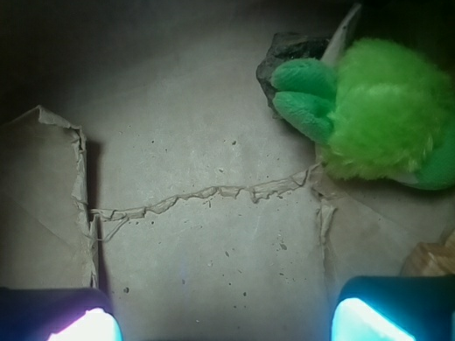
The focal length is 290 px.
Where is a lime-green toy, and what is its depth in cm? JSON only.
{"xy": [386, 115], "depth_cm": 8.0}
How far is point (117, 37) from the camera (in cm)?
13.8
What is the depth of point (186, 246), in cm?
13.2
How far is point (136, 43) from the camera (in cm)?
14.0
